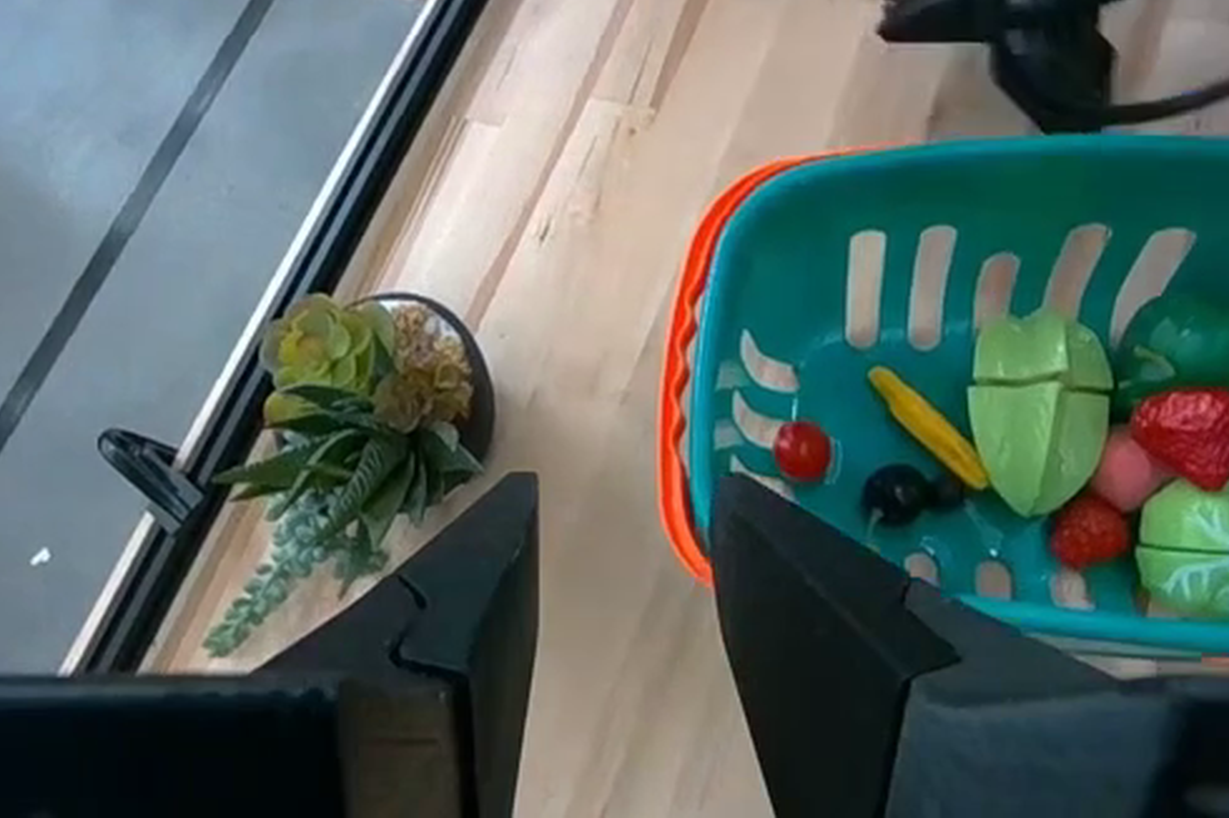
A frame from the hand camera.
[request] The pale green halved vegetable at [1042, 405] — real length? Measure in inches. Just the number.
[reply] 3.1
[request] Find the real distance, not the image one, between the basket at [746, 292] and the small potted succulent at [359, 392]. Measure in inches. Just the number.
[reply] 6.3
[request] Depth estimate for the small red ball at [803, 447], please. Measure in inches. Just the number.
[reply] 13.3
